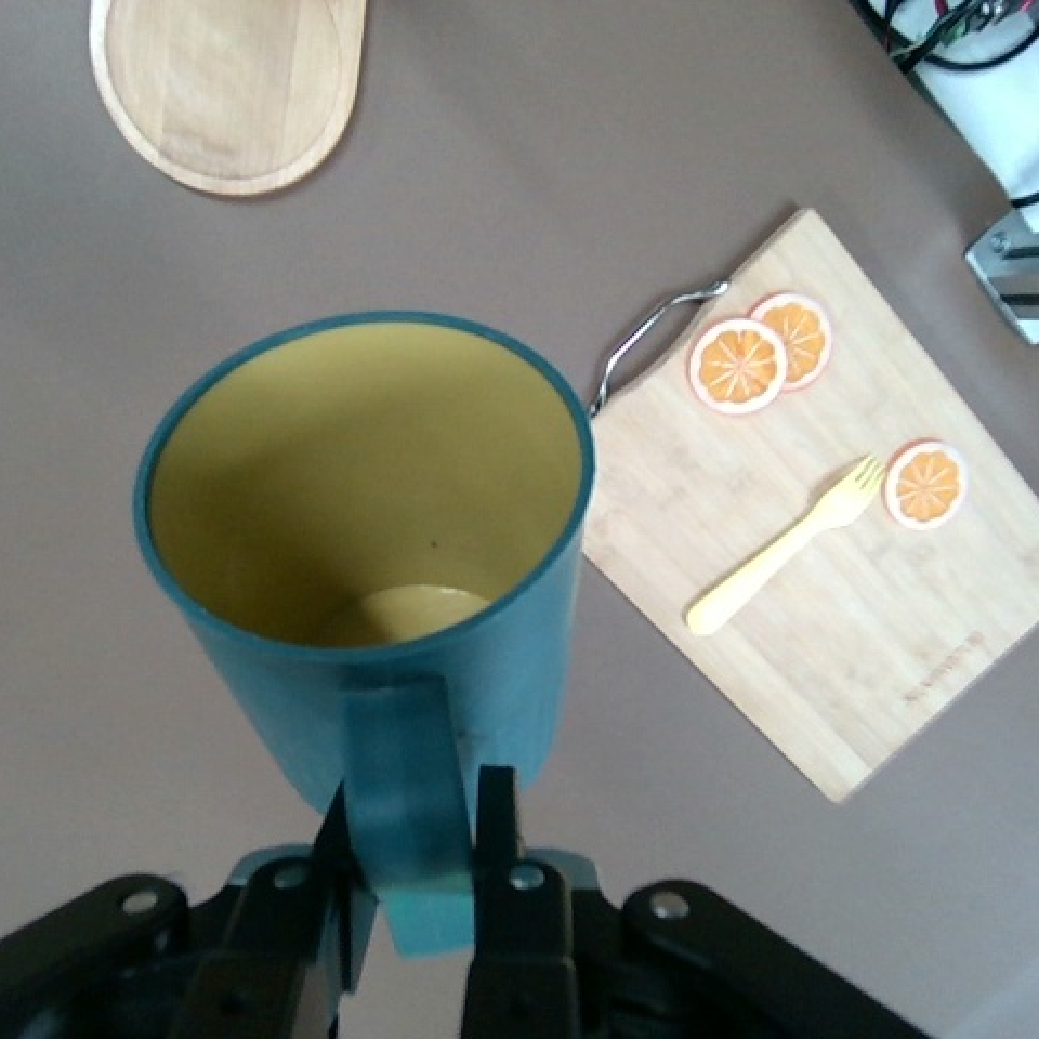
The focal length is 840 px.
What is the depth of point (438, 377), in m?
0.175
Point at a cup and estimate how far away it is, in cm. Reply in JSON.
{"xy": [360, 498], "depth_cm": 20.1}
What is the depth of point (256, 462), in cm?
17.8
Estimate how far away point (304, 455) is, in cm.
18.5
